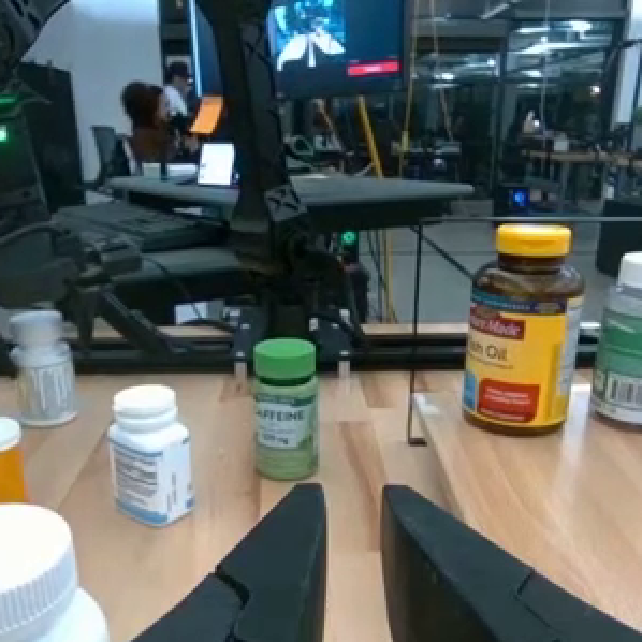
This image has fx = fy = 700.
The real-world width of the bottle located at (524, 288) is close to 68 millimeters.
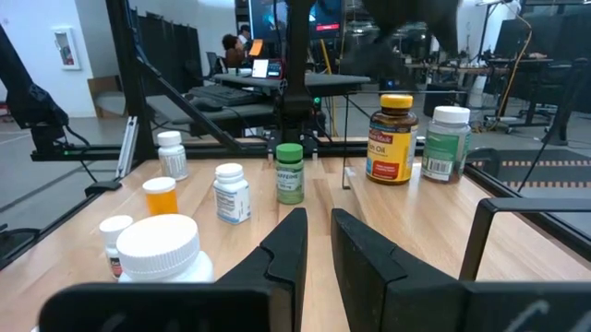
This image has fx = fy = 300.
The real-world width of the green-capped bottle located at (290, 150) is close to 43 millimeters.
